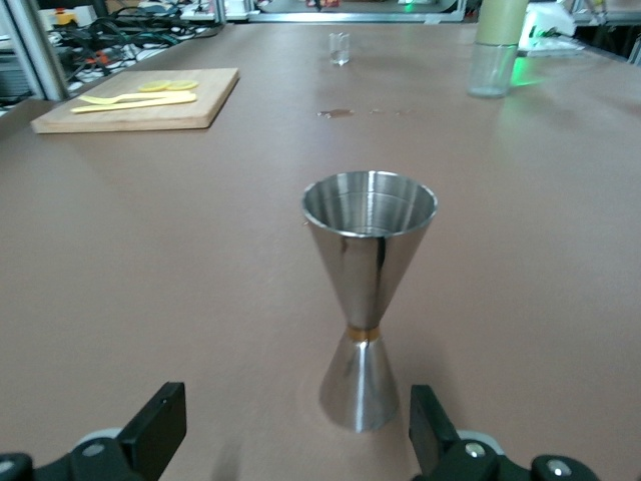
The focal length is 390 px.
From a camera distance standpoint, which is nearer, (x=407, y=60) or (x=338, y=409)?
(x=338, y=409)

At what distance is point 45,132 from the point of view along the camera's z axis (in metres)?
0.53

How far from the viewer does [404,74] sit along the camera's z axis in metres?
0.82

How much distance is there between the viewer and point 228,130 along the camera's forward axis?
538 mm

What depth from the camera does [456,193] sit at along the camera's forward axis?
15.12 inches

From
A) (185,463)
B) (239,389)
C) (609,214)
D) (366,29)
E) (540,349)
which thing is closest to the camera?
(185,463)

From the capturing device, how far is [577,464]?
0.312ft

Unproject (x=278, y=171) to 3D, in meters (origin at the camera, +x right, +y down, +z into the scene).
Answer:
(-0.049, -0.080, 0.426)

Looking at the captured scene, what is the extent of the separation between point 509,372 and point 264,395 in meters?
0.13

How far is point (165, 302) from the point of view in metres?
0.26

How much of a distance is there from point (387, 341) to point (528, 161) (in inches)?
13.12

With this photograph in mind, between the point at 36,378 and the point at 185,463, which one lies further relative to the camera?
the point at 36,378

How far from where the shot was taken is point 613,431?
7.26 inches

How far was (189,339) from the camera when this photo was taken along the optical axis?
0.23 meters

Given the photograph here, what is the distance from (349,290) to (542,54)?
1146mm

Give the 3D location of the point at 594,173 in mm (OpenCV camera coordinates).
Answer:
(297, -78, 422)

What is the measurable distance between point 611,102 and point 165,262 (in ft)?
2.45
